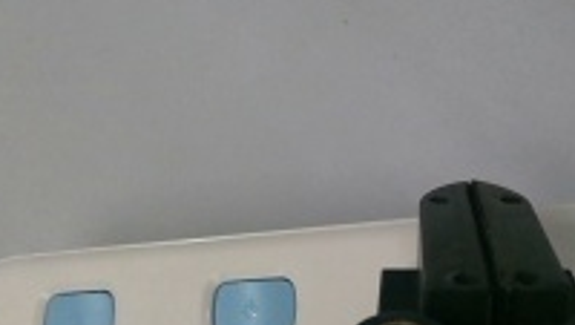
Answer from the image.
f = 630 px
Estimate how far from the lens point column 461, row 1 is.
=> 0.157 meters
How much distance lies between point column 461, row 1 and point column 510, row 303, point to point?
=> 0.108 meters
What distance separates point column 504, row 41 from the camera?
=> 0.149 meters
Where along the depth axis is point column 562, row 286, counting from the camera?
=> 0.067 meters
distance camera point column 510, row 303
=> 0.067 meters
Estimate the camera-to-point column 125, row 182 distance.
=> 0.188 meters
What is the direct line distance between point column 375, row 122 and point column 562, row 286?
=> 0.094 meters
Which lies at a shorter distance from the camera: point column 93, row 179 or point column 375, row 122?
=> Point column 375, row 122
